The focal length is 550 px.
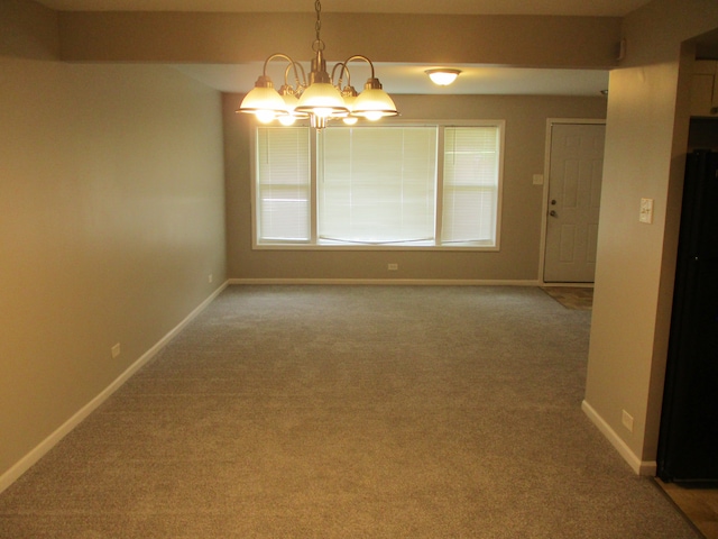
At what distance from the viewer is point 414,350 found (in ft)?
15.4

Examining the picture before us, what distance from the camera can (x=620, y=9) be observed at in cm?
292

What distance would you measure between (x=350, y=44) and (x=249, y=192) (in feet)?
14.0

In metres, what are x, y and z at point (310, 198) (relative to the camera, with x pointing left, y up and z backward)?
(0.64, 0.93, -7.25)

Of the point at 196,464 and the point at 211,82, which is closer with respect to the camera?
the point at 196,464

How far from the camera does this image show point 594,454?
3035 mm

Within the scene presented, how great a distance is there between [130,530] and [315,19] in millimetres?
2696

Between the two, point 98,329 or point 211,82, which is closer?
point 98,329

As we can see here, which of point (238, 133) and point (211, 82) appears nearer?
point (211, 82)

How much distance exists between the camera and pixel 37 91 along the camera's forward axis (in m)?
2.93

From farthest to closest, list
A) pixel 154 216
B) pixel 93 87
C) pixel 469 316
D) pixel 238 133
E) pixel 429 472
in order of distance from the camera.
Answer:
pixel 238 133 → pixel 469 316 → pixel 154 216 → pixel 93 87 → pixel 429 472

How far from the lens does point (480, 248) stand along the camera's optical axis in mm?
7289

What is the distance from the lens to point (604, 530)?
7.82 ft

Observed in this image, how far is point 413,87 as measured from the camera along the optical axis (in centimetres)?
634

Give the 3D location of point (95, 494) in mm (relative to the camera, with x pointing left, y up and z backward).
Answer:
(1237, -1058, -2609)

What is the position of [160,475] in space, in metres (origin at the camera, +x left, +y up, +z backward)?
(0.99, -1.03, -2.78)

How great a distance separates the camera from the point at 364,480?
276cm

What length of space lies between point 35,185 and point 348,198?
15.3 feet

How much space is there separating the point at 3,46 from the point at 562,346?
4461mm

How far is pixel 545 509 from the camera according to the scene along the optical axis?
8.31ft

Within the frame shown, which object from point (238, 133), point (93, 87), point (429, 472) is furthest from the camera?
point (238, 133)

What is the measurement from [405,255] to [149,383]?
13.4 feet

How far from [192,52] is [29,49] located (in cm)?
81
